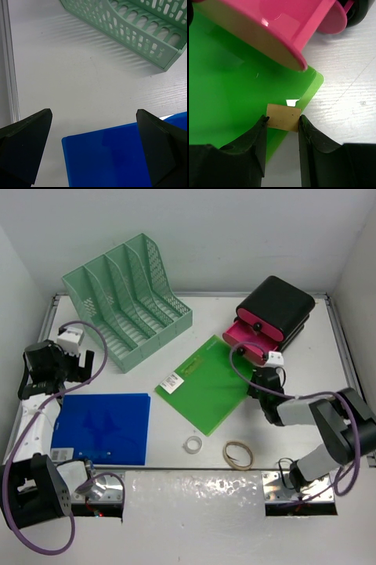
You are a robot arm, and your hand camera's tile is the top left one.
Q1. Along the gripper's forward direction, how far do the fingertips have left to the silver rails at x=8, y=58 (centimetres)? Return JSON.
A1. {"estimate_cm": 20.7}

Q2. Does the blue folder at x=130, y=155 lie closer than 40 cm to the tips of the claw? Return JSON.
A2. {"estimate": true}

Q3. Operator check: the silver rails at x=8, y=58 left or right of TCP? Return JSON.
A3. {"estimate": "left"}

